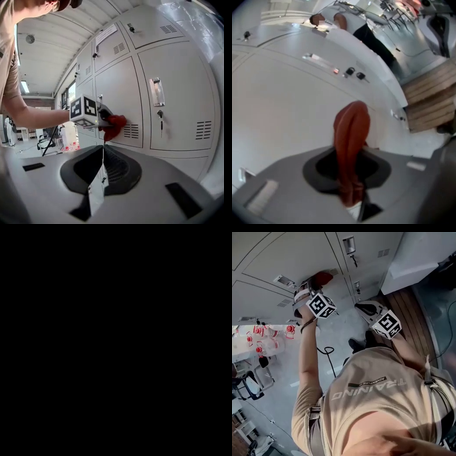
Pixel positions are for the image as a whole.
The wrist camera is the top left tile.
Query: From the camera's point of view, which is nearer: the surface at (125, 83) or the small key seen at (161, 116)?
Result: The small key seen at (161, 116).
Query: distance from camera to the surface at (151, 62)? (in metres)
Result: 0.216 m.
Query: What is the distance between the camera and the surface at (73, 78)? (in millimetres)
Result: 2079 mm.
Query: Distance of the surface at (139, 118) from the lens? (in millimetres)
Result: 262 mm.
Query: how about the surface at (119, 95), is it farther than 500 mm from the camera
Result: No.
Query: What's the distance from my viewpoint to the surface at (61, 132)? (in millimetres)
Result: 1424 mm.
